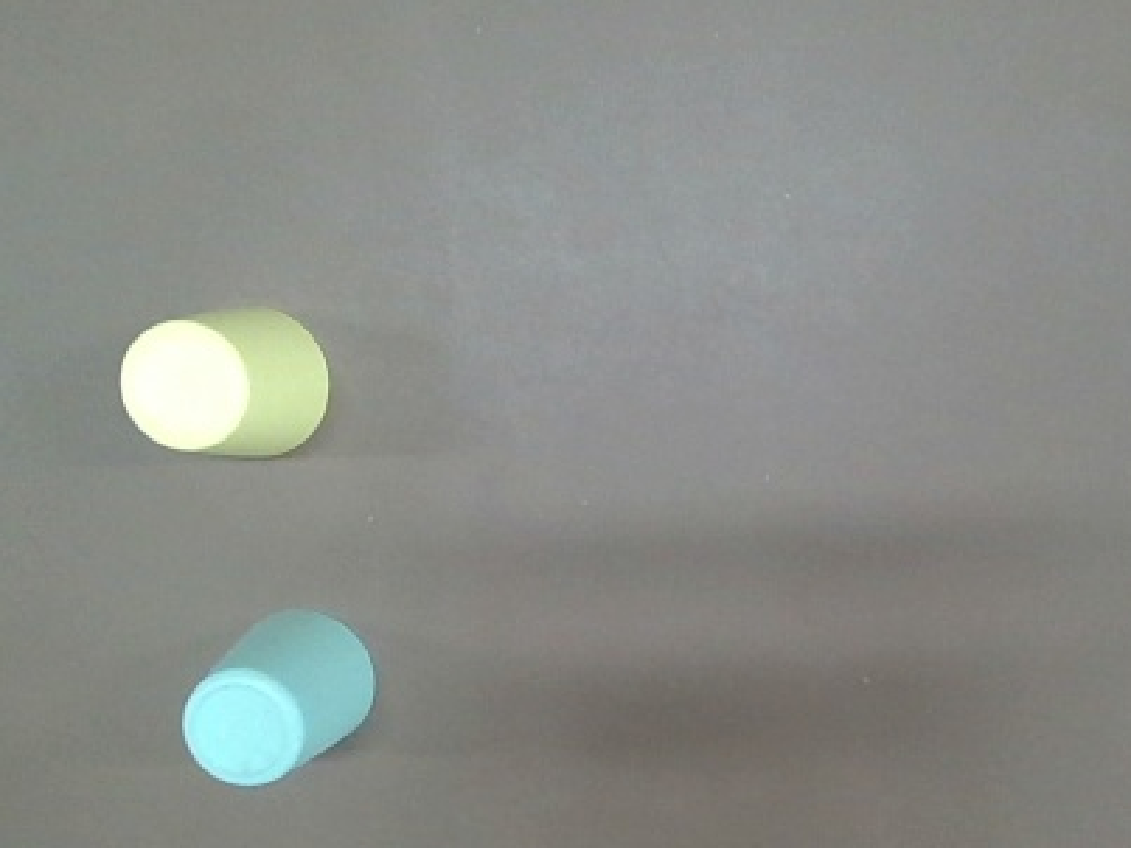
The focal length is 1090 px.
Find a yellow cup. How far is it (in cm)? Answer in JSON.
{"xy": [228, 380], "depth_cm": 46.9}
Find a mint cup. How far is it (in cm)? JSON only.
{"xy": [290, 689], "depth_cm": 49.8}
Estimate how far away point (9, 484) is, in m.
0.56
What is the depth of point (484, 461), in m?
0.56
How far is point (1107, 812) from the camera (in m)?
0.58
